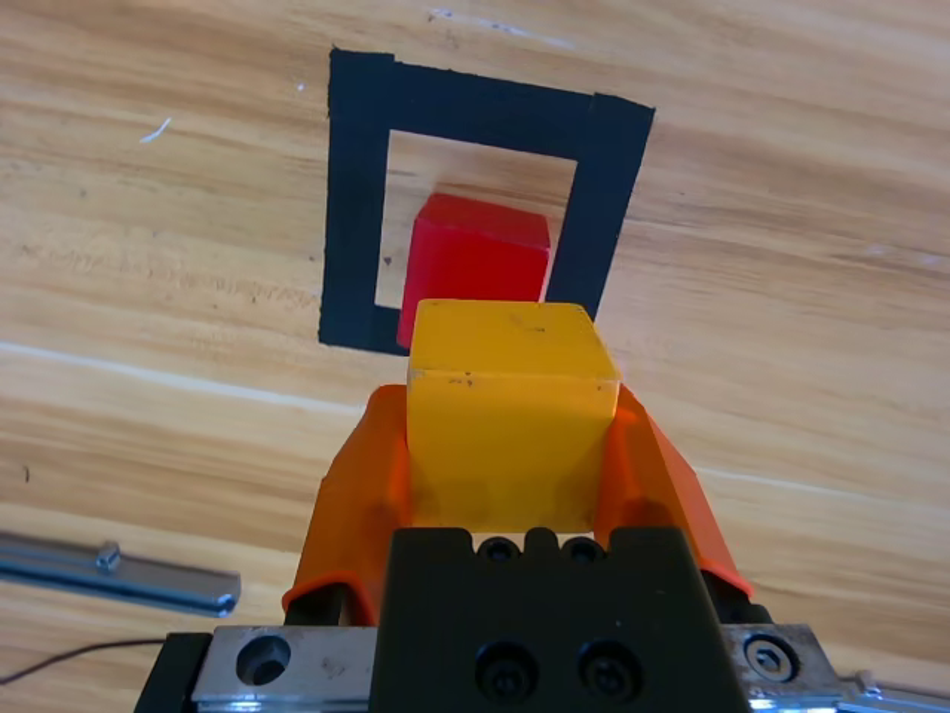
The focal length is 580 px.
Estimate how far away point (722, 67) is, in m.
0.174
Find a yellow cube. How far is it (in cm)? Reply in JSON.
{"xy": [512, 379], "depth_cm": 11.4}
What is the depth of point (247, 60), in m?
0.182
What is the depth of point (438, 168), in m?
0.194
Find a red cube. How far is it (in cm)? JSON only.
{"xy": [477, 248], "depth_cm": 16.4}
